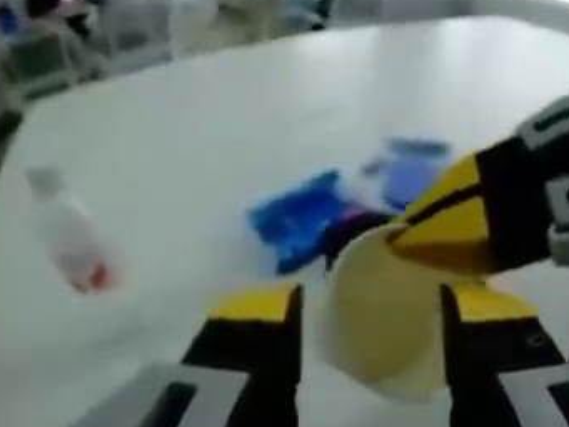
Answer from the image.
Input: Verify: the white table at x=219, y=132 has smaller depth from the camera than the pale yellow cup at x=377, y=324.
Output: No
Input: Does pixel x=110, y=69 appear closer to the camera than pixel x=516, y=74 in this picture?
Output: No
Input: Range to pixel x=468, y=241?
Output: Maybe 11.2 centimetres.
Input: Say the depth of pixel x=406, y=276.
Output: Depth: 13.9 centimetres.
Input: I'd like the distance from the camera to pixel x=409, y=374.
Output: I'd say 12.9 centimetres.
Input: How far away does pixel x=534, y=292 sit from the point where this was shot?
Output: About 28.8 centimetres from the camera.
